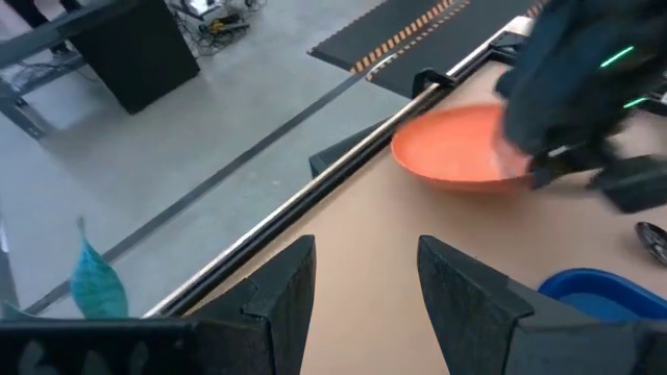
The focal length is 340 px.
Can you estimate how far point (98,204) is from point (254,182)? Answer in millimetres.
928 millimetres

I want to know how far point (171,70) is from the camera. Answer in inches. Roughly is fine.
92 inches

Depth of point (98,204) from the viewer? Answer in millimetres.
1879 millimetres

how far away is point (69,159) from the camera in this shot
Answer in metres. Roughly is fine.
2.16 metres

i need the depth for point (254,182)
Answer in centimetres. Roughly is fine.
176 centimetres

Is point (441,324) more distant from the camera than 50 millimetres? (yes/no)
yes

